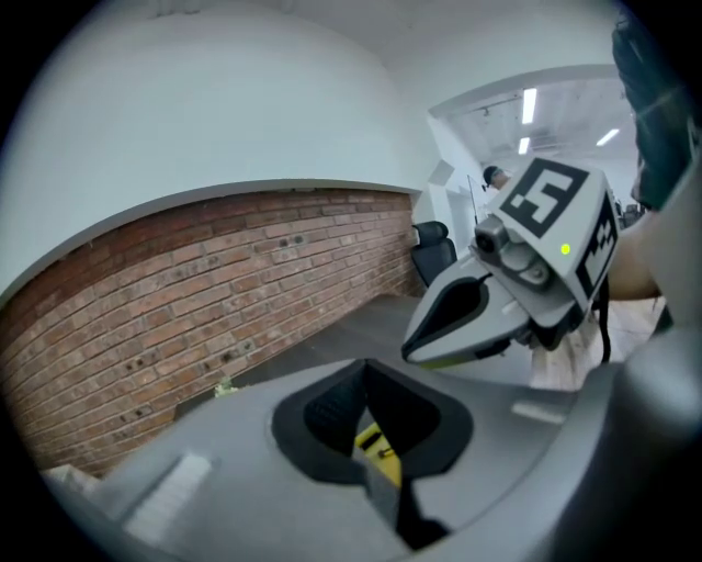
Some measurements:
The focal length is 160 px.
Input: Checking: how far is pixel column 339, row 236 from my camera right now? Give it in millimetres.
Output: About 860 mm from the camera.
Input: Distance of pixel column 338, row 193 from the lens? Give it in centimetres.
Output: That's 84.4 cm.
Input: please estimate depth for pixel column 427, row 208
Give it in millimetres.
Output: The camera is 1251 mm from pixel column 427, row 208.
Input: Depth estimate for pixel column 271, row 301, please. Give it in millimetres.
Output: Close to 639 mm.
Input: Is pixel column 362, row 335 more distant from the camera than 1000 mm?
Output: No
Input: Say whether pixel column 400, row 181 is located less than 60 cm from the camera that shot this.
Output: No
